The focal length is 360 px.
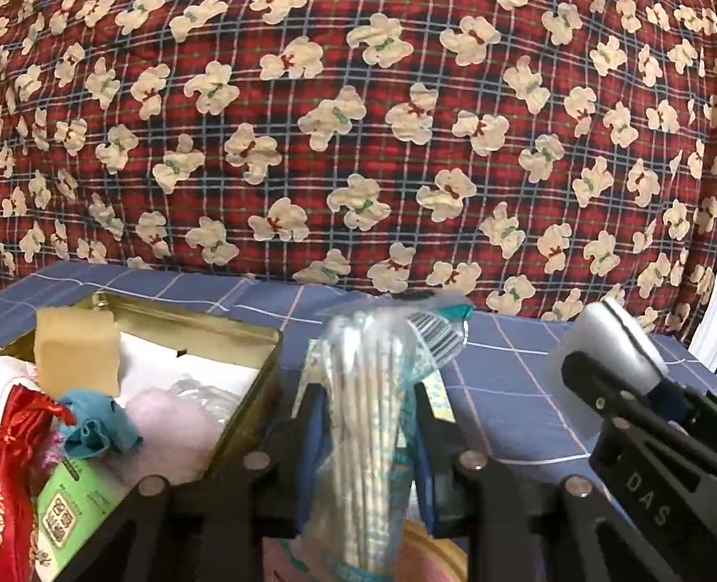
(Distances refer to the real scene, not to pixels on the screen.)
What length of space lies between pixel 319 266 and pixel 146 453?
0.354 m

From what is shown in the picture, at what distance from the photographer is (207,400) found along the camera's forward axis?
0.195 metres

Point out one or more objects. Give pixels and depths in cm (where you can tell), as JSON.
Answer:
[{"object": "green packet", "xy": [70, 510]}, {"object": "red plaid bear-print cloth", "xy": [346, 102], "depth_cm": 36.9}, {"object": "tan sponge", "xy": [78, 352], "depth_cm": 17.0}, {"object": "red pouch", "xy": [2, 486]}, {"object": "teal cloth", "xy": [99, 424], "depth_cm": 11.0}, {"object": "gold tin", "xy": [254, 349], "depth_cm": 25.9}]

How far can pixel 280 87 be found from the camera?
35.6cm

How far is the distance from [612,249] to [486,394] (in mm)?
365

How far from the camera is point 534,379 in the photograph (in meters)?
0.332

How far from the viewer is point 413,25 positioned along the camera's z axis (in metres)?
0.328

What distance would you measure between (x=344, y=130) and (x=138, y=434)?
1.206 ft

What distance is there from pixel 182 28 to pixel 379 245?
0.400m

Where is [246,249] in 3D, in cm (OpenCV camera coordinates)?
(-14.8, -5.5, 44.8)

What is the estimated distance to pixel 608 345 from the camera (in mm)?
130

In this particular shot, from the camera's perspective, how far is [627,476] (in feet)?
0.227

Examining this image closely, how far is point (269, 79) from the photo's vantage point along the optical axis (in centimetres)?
35.1

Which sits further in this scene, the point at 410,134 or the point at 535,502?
the point at 410,134

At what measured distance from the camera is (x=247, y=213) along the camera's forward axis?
1.386 feet

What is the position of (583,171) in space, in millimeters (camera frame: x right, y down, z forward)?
(325, -178, 415)

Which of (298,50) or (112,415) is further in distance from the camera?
(298,50)

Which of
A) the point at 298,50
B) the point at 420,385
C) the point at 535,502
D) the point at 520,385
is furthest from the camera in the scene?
the point at 298,50
